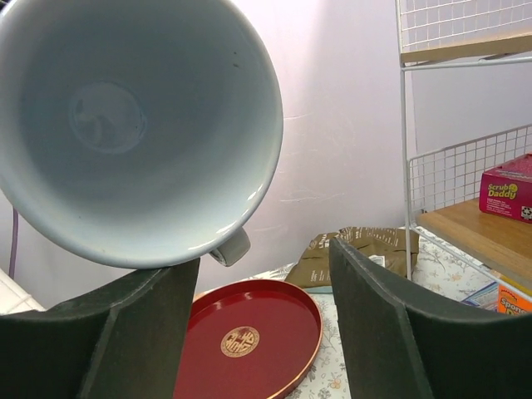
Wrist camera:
<question>A curtain is raised over the photo from its bottom edge. Which of the handle or the mug gets covered first?
(1) the mug
(2) the handle</question>
<answer>(2) the handle</answer>
<question>For a person standing opposite the camera and facing it, which side of the handle is the mug on from their point of view, left or right?
(1) right
(2) left</question>
<answer>(1) right</answer>
<question>If columns are counted from the image's right edge, is the handle's column number minus the mug's positive or negative?
(1) positive
(2) negative</question>
<answer>(2) negative</answer>
<question>Starting a slow upward pan at the bottom of the picture, which would a viewer see before the other: the mug or the handle?
(1) the mug
(2) the handle</question>
<answer>(2) the handle</answer>
